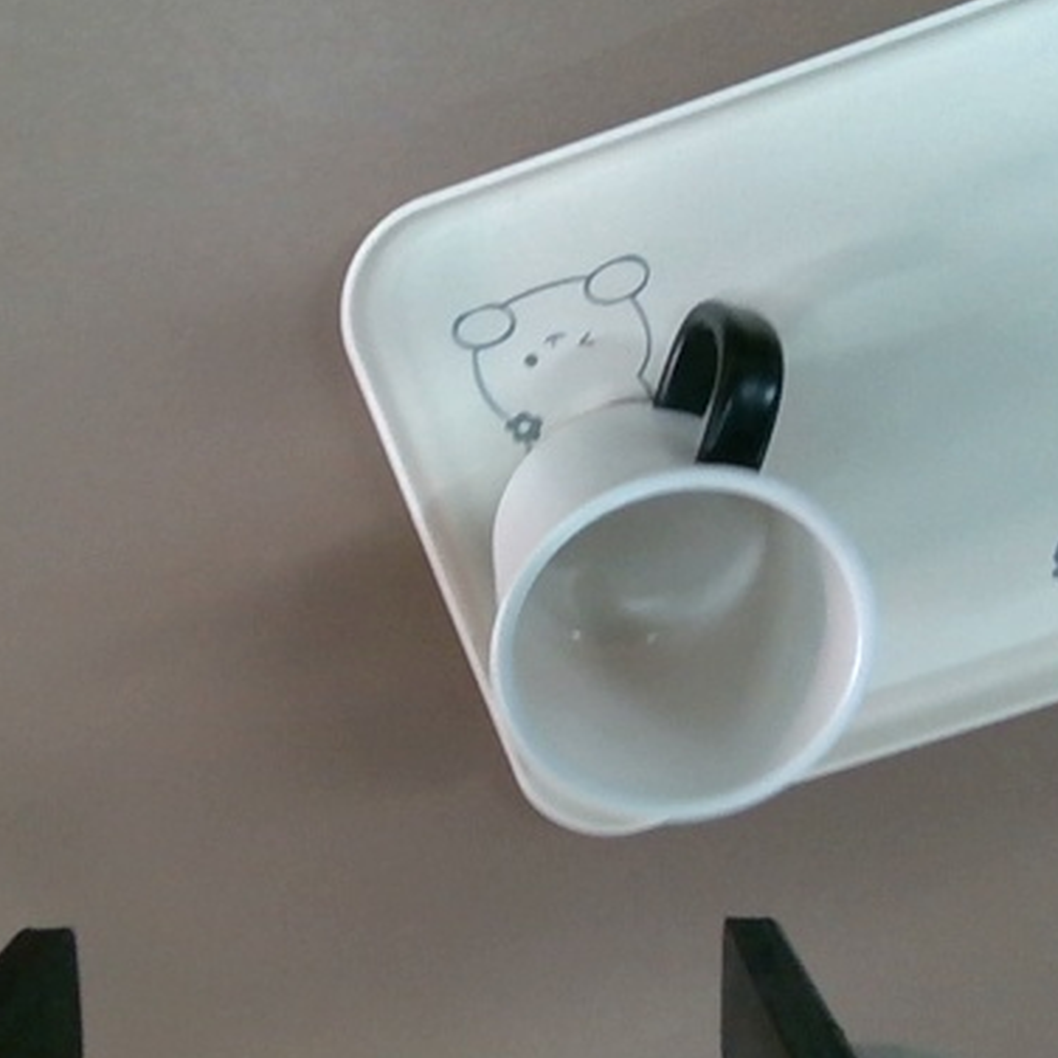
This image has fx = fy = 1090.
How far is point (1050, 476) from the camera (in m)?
0.344
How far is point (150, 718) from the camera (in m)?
0.363
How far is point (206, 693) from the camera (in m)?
0.360
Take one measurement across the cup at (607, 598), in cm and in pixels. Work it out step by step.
Physical size ≈ 8.4 cm
Edge pixels: (490, 642), (825, 518)
Apparent size = √((825 − 490)² + (642 − 518)²) = 357 px
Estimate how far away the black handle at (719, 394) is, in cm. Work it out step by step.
Physical size ≈ 4.0 cm
Edge pixels: (699, 460), (745, 309)
Apparent size = √((745 − 699)² + (460 − 309)²) = 158 px
Distance = focal length × physical size ÷ apparent size = 1090 × 4.0 ÷ 158 = 27.6 cm
